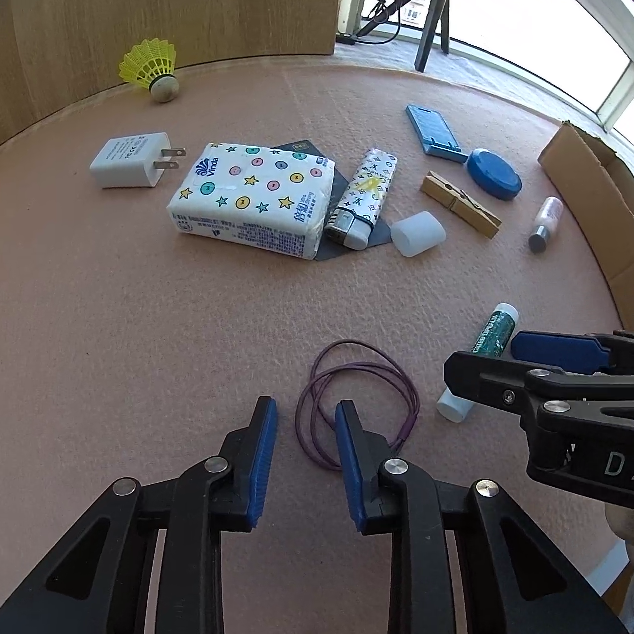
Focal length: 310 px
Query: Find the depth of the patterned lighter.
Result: Depth: 16.6 cm.
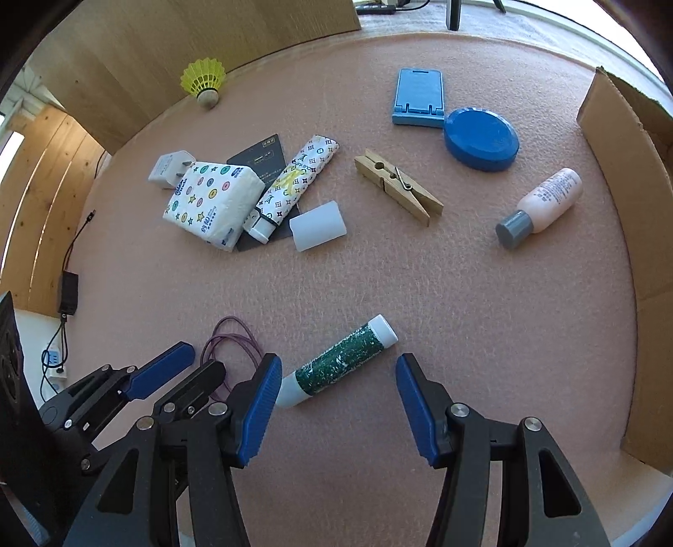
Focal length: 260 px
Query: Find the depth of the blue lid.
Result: Depth: 12.8 cm.
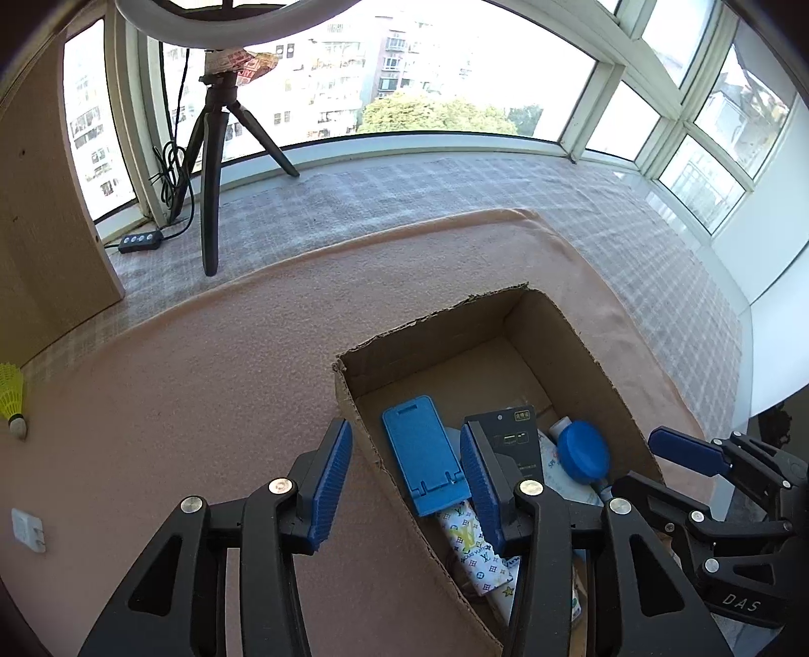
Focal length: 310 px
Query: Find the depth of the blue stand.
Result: Depth: 19.8 cm.
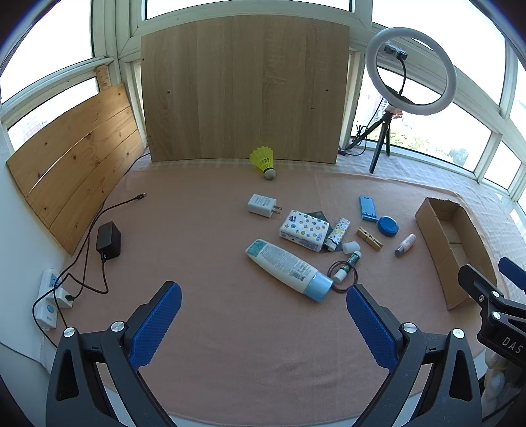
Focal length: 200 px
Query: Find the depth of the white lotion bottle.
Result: Depth: 31.4 cm.
